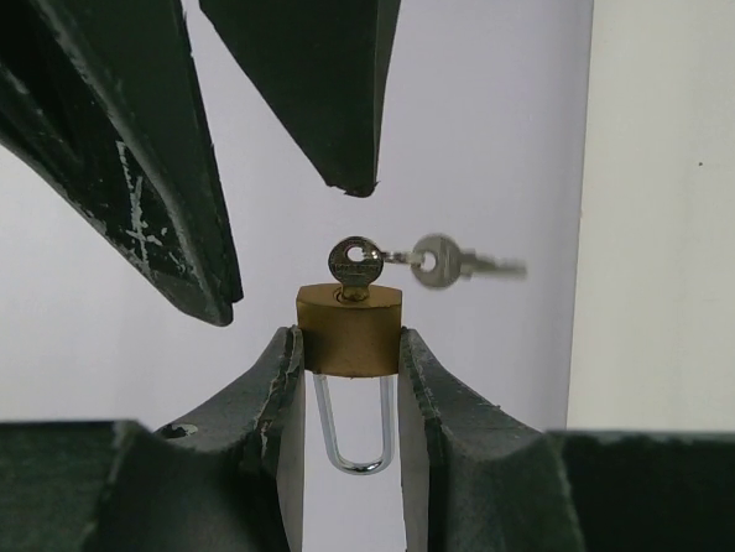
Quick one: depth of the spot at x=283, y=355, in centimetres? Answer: Somewhere near 12cm.
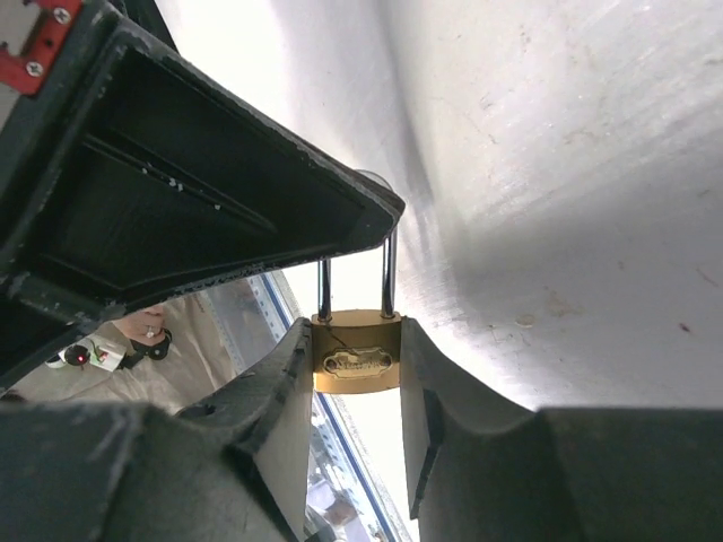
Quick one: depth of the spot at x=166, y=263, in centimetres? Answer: Somewhere near 11cm.
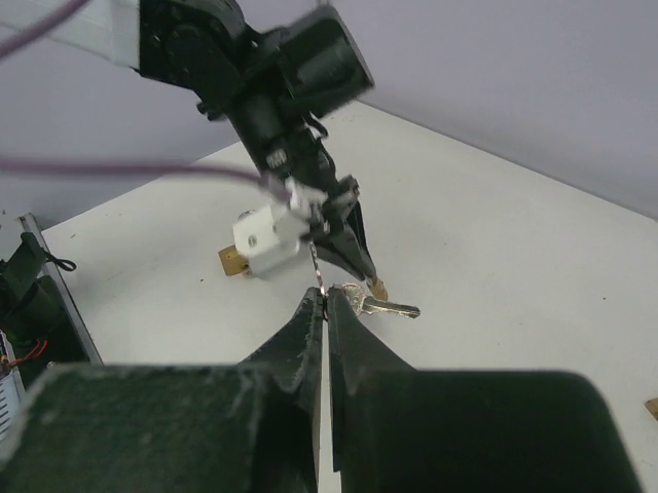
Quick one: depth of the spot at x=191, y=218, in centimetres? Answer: Somewhere near 68cm.
